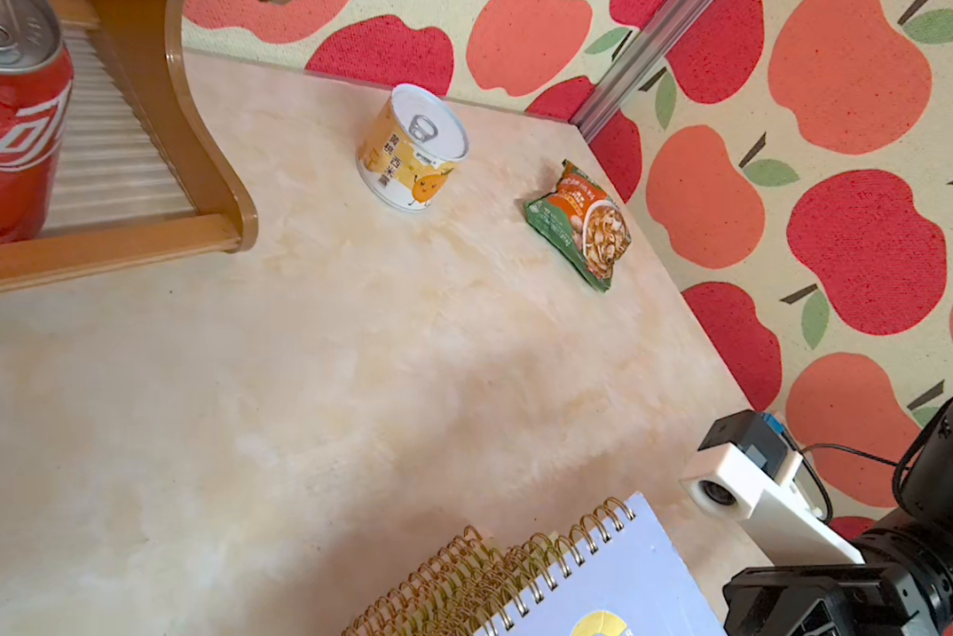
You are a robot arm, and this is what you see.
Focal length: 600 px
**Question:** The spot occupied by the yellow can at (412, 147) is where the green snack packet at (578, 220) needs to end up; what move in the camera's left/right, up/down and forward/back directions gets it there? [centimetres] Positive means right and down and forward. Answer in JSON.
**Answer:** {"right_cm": -15, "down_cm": -1, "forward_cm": -17}

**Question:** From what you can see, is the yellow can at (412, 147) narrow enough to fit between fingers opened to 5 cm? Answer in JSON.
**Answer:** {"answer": false}

